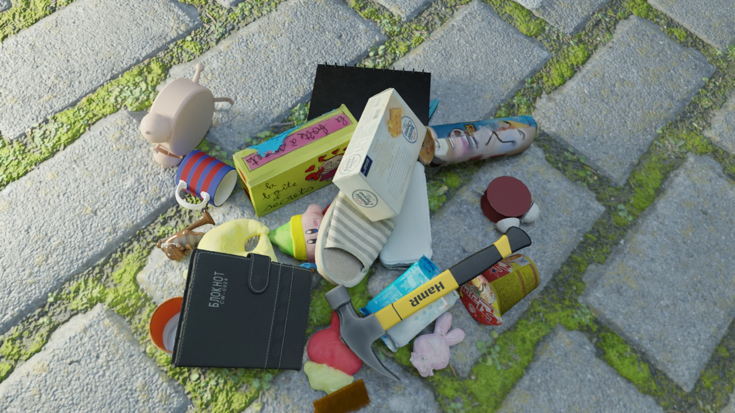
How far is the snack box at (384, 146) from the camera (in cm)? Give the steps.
Edge pixels: (405, 103), (359, 210)
Real size ≈ 19.1 cm
Size in the image = √((405 - 359)² + (210 - 103)²) = 116 px
Focal length ≈ 530 px
Distance from the camera = focal length · real size / size in the image = 530 · 19.1 / 116 = 87.3 cm
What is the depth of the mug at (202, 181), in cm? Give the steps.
Edge pixels: (175, 177), (237, 177)
Real size ≈ 10.6 cm
Size in the image = 237 - 175 = 62 px
Distance from the camera = focal length · real size / size in the image = 530 · 10.6 / 62 = 90.6 cm
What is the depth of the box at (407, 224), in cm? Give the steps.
Edge pixels: (423, 165), (386, 267)
Real size ≈ 19.4 cm
Size in the image = √((423 - 386)² + (267 - 165)²) = 109 px
Distance from the camera = focal length · real size / size in the image = 530 · 19.4 / 109 = 94.3 cm
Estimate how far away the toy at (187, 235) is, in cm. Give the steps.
Edge pixels: (165, 254), (213, 219)
Real size ≈ 9.9 cm
Size in the image = √((213 - 165)² + (254 - 219)²) = 59 px
Distance from the camera = focal length · real size / size in the image = 530 · 9.9 / 59 = 88.9 cm
